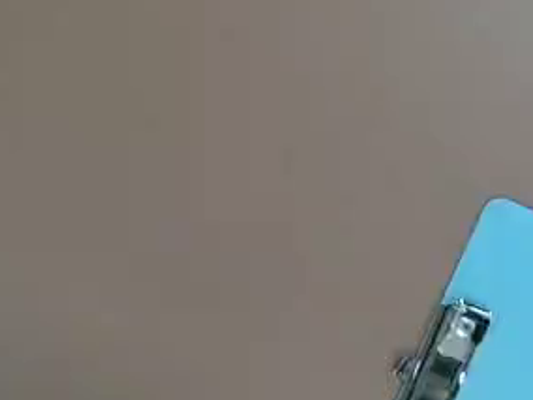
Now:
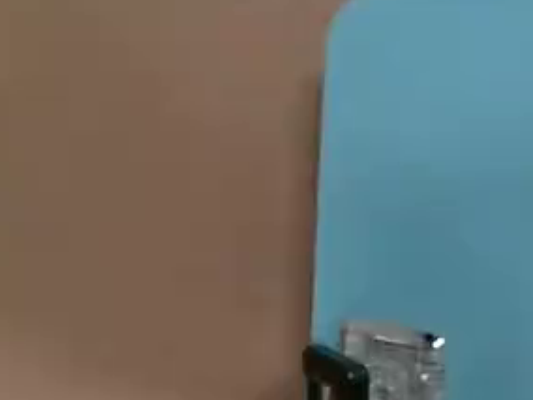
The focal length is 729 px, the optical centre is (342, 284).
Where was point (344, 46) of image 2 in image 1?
[470, 250]
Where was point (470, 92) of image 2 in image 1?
[507, 286]
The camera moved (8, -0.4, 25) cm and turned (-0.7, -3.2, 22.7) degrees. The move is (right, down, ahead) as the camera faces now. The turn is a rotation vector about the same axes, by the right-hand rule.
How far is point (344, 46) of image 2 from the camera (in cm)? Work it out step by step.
Match in image 1: (470, 250)
Lens distortion: small
Without the rotation = (470, 250) rotated by (0.7, 3.2, -22.7) degrees = (486, 186)
Disparity in x = 486 - 344 = 142 px
Pixels from centre = 486 - 342 = 144 px
Depth = (focal length * move right - pixels from centre * move ahead) / disparity = (729 * 8 - 144 * 25) / 142 = (5832 - 3600) / 142 = 2232 / 142 = 15.7 cm
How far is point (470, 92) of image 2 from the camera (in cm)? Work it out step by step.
Match in image 1: (507, 286)
Lens distortion: small
Without the rotation = (507, 286) rotated by (0.7, 3.2, -22.7) degrees = (535, 204)
Disparity in y = 204 - 92 = 112 px
Pixels from centre = 204 - 284 = -80 px
Depth = (focal length * move down - pixels from centre * move ahead) / disparity = (729 * (-0.4) - (-80) * 25) / 112 = (-291.6 - (-2000)) / 112 = 1708.4 / 112 = 15.3 cm
